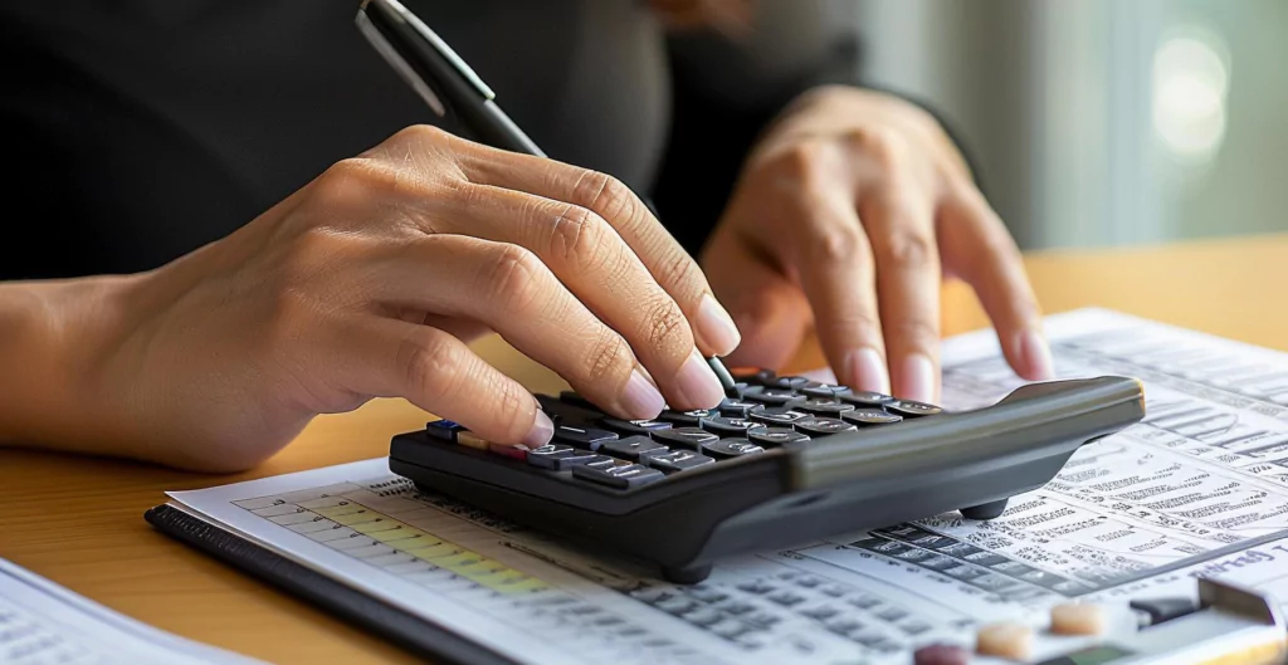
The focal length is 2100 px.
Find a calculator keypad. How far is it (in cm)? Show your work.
Position in the image: (692, 434)
Opposite edges: (429, 438), (935, 406)
Size in the image = √((935 − 429)² + (438 − 406)²) = 507 px
True size ≈ 13.1 cm
Depth = focal length × true size / size in the image = 2100 × 13.1 / 507 = 54.3 cm
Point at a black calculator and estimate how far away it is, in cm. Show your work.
Position in the image: (765, 464)
Opposite edges: (394, 469), (1141, 412)
Size in the image = √((1141 − 394)² + (469 − 412)²) = 749 px
True size ≈ 18.0 cm
Depth = focal length × true size / size in the image = 2100 × 18.0 / 749 = 50.5 cm
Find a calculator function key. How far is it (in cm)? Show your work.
Position in the image: (618, 474)
Opposite edges: (572, 473), (664, 477)
Size in the image = √((664 − 572)² + (477 − 473)²) = 92 px
True size ≈ 2.2 cm
Depth = focal length × true size / size in the image = 2100 × 2.2 / 92 = 50.2 cm
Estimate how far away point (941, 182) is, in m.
0.807
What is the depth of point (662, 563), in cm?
48.8
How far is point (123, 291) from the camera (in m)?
0.660
